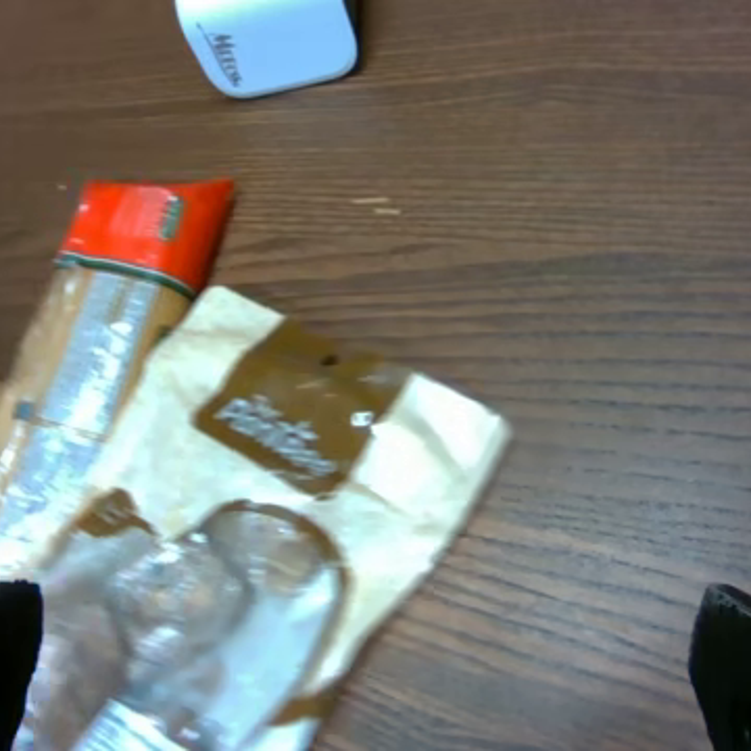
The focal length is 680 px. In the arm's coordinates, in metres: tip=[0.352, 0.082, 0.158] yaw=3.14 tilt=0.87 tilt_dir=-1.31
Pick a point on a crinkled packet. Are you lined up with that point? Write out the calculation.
Crinkled packet: at (299, 459)
Where the gripper would land if lowered vertically: (499, 643)
Offset right in the picture ≈ -0.071 m
Offset up in the picture ≈ 0.068 m
Picture right, in the arm's axes = (cos(yaw), sin(yaw)) = (cos(3.14), sin(3.14)) = (-1.000, 0.002)
Picture up, in the arm's axes = (-sin(yaw), cos(yaw)) = (-0.002, -1.000)
Move = offset right * picture right + offset up * picture up = -0.071 * (-1.000, 0.002) + 0.068 * (-0.002, -1.000) = (0.071, -0.068) m
New position = tip + move = (0.352, 0.082) + (0.071, -0.068) = (0.423, 0.014) m
Distance to move = sqrt(0.071^2 + (-0.068)^2) = 0.098 m
Lined up (within 0.02 m)? 0.098 >= 0.02, so no
